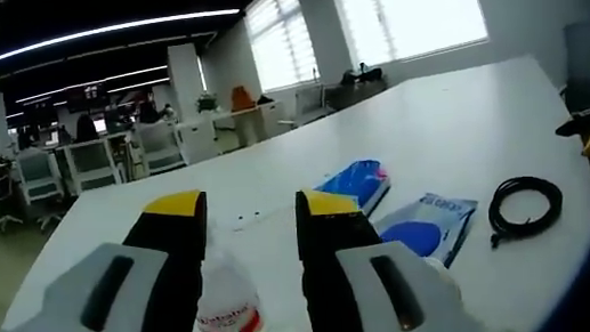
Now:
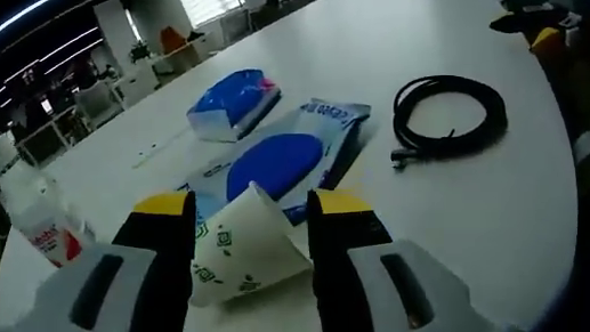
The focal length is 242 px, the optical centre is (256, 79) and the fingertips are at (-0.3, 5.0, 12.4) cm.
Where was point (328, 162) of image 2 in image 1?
[448, 245]
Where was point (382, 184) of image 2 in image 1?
[483, 258]
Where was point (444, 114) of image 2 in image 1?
[522, 206]
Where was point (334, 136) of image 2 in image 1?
[452, 225]
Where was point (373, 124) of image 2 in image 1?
[476, 215]
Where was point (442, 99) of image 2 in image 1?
[521, 195]
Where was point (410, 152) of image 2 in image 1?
[500, 234]
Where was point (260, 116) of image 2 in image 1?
[377, 202]
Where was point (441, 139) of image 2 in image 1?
[521, 225]
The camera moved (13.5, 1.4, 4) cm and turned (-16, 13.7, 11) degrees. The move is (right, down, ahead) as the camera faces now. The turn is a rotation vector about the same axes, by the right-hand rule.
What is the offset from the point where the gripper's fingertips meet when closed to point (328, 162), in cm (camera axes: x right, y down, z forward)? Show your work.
In image 1: (448, 245)
Lens distortion: too large to triangulate
Depth ≈ 21.3 cm
Right of the camera ≈ 6.8 cm
Down from the camera ≈ 7.9 cm
From the fingertips = (right, down, depth) − fingertips = (6.8, 7.9, 21.3) − (-0.3, 5.0, 12.4) = (7.1, 2.9, 8.9) cm
Between the fingers? no
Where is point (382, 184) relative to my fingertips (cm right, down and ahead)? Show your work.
In image 1: (483, 258)
Lens distortion: too large to triangulate
Depth ≈ 17.6 cm
Right of the camera ≈ 11.0 cm
Down from the camera ≈ 9.2 cm
From the fingertips = (right, down, depth) − fingertips = (11.0, 9.2, 17.6) − (-0.3, 5.0, 12.4) = (11.3, 4.2, 5.2) cm
Between the fingers? no
